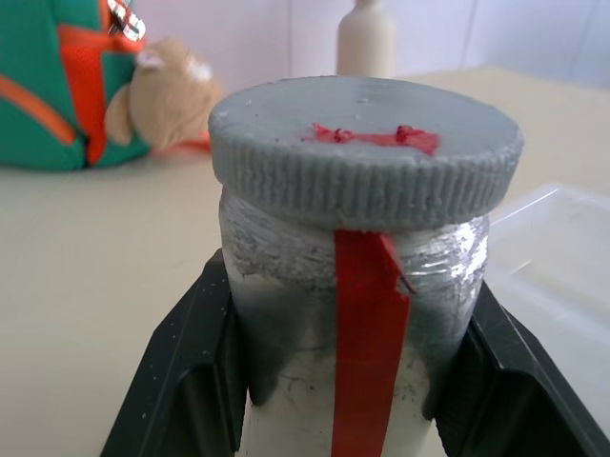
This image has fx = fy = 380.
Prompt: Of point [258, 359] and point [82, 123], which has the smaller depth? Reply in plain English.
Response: Between point [258, 359] and point [82, 123], the one that comes first in depth is point [258, 359].

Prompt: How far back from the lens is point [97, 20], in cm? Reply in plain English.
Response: Point [97, 20] is at a depth of 28.7 centimeters.

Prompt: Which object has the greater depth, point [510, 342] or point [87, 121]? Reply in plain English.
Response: Of point [510, 342] and point [87, 121], the one with the larger depth is point [87, 121].

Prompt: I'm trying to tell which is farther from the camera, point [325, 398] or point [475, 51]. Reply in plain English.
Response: When point [325, 398] and point [475, 51] are compared by camera distance, the farther is point [475, 51].

